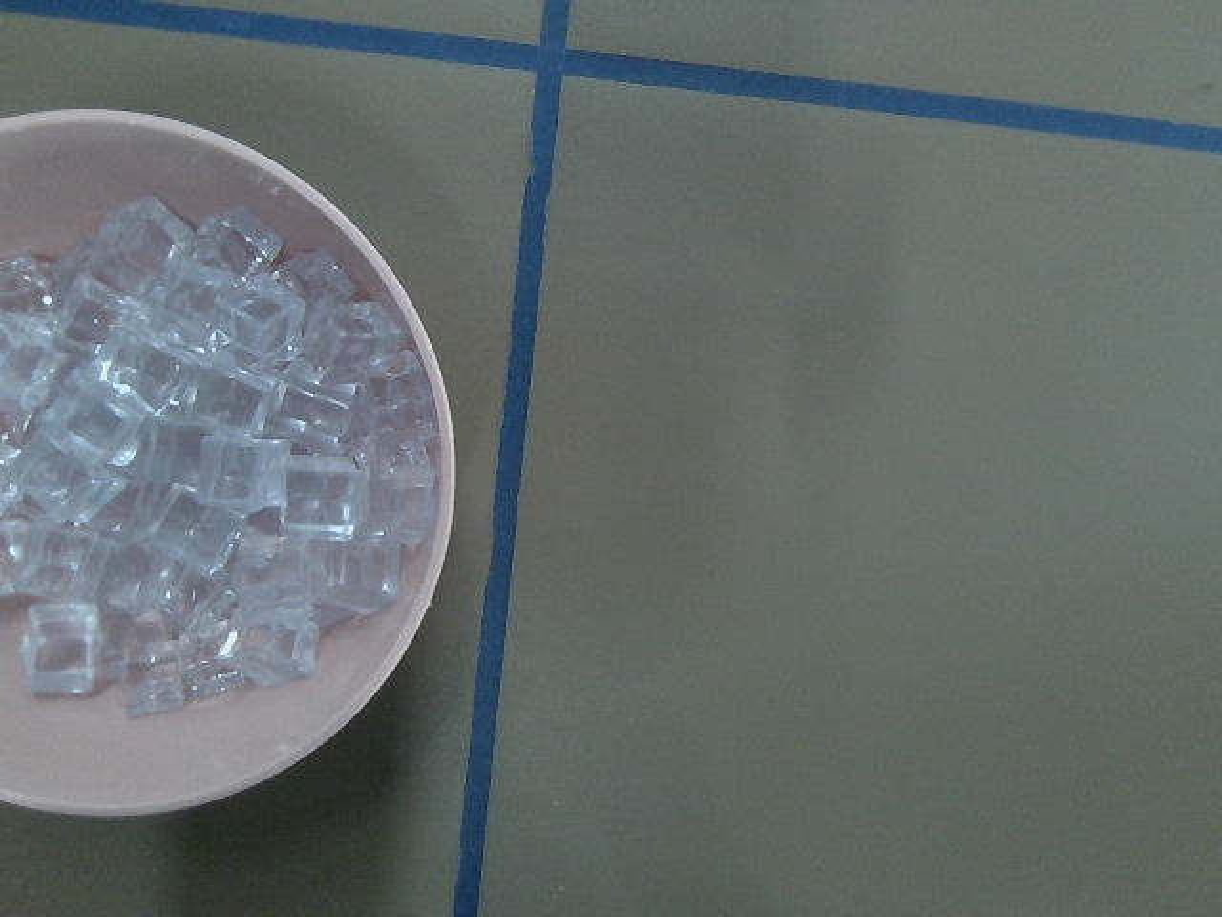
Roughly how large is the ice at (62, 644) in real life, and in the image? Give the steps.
Real size ~ 3.1 cm
Edges: (62, 602), (62, 694)
Size in the image = 694 - 602 = 92 px
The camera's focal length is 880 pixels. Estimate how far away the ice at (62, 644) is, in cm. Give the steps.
Distance = focal length * real size / size in the image = 880 * 3.1 / 92 = 29.7 cm
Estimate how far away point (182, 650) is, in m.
0.308
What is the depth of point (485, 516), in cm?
35.5
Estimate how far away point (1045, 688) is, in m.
0.368
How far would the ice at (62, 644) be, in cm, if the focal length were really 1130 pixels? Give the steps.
Distance = focal length * real size / size in the image = 1130 * 3.1 / 92 = 38.1 cm
